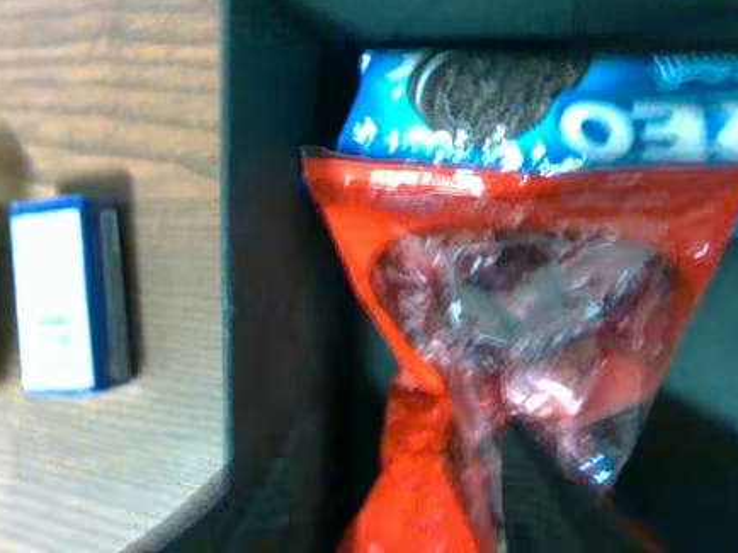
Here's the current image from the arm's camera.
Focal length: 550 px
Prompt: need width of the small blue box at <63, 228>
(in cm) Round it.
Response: about 4 cm

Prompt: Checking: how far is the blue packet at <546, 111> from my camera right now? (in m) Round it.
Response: about 0.14 m

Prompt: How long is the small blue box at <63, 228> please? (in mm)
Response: about 74 mm

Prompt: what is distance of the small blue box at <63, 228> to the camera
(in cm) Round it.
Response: about 21 cm

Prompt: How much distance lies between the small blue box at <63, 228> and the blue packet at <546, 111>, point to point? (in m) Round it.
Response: about 0.18 m

